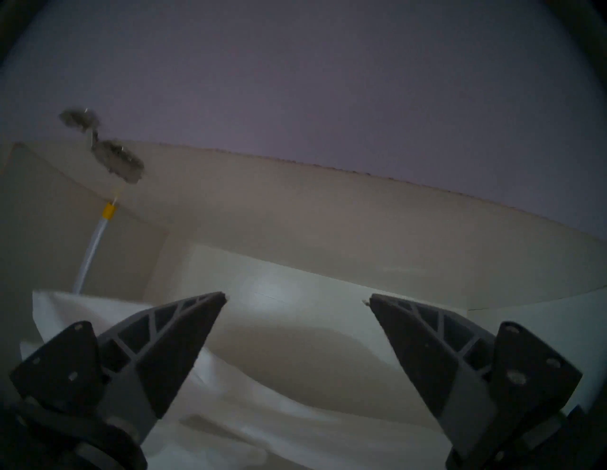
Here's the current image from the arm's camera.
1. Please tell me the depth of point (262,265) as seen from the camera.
The camera is 70.0 centimetres from point (262,265).
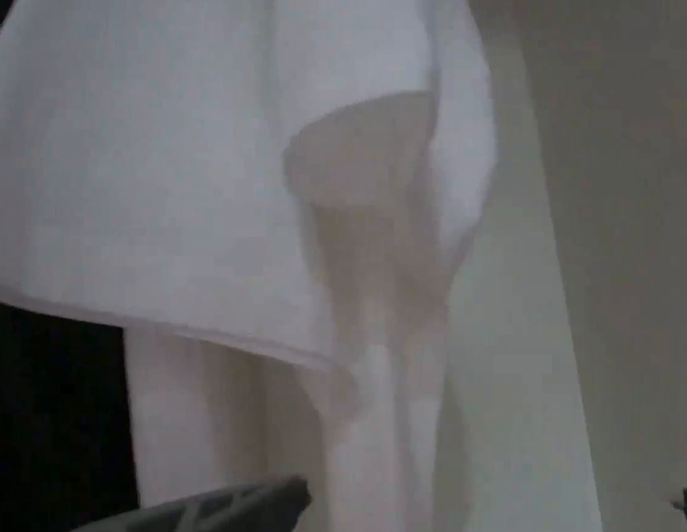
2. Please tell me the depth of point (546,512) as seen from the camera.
The camera is 63.8 centimetres from point (546,512).
